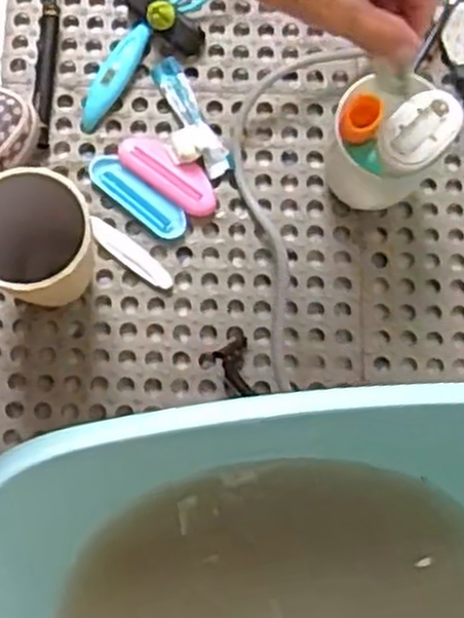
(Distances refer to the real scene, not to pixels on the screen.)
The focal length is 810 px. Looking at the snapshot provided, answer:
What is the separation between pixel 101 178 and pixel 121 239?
5.2cm

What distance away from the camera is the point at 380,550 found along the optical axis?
467 millimetres

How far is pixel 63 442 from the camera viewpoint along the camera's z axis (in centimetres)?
37.5

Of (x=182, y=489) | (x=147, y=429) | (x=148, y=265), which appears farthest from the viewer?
(x=148, y=265)

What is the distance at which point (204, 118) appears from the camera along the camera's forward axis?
64.3 centimetres

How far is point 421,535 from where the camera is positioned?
1.523 feet

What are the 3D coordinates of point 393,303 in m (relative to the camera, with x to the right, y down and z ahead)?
(0.121, -0.005, 0.620)

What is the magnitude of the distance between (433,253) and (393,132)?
0.469 ft

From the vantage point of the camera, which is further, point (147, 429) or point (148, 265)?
point (148, 265)

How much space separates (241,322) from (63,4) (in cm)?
30.2

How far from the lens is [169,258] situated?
2.019 feet

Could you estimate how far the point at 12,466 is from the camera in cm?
36.6

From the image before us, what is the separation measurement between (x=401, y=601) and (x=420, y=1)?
1.088ft

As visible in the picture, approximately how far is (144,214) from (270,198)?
99mm

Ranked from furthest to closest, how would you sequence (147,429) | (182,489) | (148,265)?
(148,265)
(182,489)
(147,429)

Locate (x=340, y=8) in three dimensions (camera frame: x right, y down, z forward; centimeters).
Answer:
(5.4, -15.1, 40.8)

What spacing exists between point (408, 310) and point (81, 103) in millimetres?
300

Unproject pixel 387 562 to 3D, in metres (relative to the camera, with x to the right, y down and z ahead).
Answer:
(0.087, 0.142, 0.466)

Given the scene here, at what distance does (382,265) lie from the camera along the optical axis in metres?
0.627

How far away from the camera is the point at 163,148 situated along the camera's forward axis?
2.046ft

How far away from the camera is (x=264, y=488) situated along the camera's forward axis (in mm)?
467

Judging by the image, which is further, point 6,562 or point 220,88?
point 220,88

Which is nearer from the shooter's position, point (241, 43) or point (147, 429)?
point (147, 429)
